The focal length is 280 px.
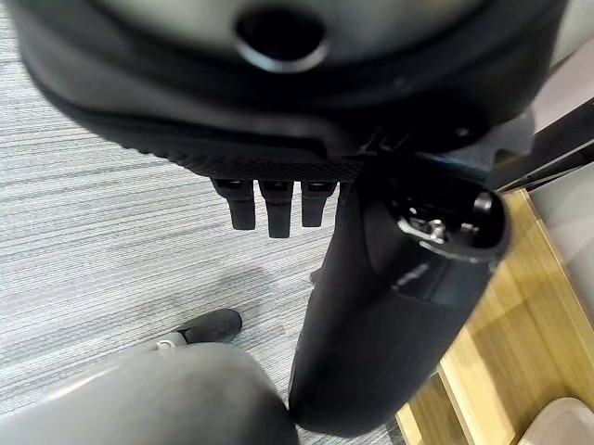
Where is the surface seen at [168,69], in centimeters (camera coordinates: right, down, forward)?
(-2.3, -2.7, 4.6)

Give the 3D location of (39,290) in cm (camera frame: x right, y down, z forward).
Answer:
(-46.4, 9.7, 47.8)

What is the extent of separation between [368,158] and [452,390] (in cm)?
45.1

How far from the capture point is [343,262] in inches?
2.50

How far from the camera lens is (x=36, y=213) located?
497 mm

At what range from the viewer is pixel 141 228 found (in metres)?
0.54

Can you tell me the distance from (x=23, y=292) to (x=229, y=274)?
0.34m

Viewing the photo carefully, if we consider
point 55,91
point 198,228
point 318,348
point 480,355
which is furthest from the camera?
point 198,228

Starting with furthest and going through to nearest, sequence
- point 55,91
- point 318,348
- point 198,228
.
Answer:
point 198,228
point 318,348
point 55,91

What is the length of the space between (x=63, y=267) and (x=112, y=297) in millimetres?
97

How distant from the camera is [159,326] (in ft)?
1.70

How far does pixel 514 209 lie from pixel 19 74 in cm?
95.3

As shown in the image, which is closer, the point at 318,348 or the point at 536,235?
the point at 318,348

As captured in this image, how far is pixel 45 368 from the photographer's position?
1.513 ft

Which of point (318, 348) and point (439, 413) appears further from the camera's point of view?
point (439, 413)

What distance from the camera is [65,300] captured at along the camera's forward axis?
0.49 metres

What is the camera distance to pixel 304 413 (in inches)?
3.44

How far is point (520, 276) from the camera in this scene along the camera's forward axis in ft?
1.52

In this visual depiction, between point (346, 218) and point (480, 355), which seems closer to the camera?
point (346, 218)

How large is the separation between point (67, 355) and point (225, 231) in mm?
335

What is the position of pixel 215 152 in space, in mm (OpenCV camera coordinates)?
(-21, -18, 62)

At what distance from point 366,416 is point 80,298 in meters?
0.59

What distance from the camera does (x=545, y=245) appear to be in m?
0.46
